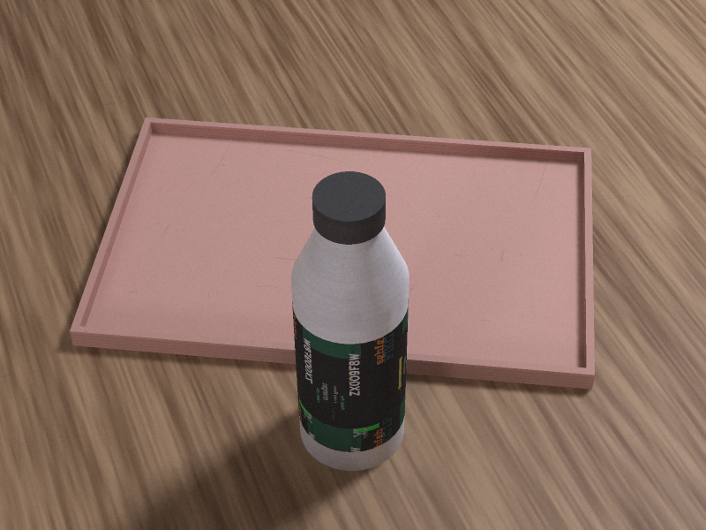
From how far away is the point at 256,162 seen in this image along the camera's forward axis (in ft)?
2.562

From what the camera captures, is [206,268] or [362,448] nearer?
[362,448]

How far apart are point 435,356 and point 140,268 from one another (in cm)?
17.3

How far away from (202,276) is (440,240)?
133 mm

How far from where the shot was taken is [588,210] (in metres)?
0.738

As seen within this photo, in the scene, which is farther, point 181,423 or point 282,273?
point 282,273

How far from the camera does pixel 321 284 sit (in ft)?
1.806

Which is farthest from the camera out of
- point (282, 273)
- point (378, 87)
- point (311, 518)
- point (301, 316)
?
point (378, 87)

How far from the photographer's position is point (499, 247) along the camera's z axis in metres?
0.730

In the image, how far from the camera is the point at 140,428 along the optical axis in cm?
64.8

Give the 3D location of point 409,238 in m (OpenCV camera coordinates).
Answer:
(0.031, -0.015, 0.736)

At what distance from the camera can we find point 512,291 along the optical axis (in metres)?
0.706

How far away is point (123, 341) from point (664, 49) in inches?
16.14

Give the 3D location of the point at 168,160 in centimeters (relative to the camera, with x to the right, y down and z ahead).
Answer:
(-11.0, -6.2, 78.3)

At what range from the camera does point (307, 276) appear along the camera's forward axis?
555 millimetres

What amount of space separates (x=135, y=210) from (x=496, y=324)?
0.714ft

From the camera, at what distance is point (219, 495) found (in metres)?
0.621

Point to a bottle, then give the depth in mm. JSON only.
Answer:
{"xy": [350, 327], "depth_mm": 556}
